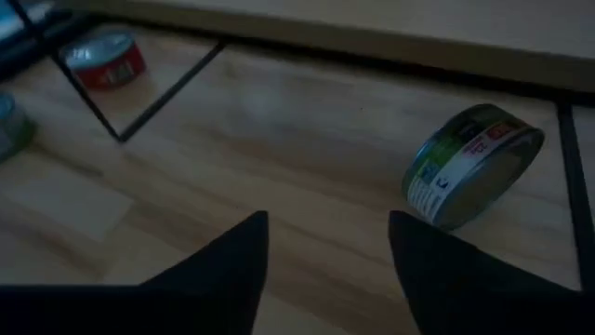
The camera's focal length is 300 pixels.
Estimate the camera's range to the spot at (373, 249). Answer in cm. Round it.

~21 cm

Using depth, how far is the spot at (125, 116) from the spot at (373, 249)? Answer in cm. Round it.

~29 cm

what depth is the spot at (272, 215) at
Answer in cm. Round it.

~24 cm

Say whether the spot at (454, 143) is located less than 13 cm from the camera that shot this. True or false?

False

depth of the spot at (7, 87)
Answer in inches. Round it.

~15 in

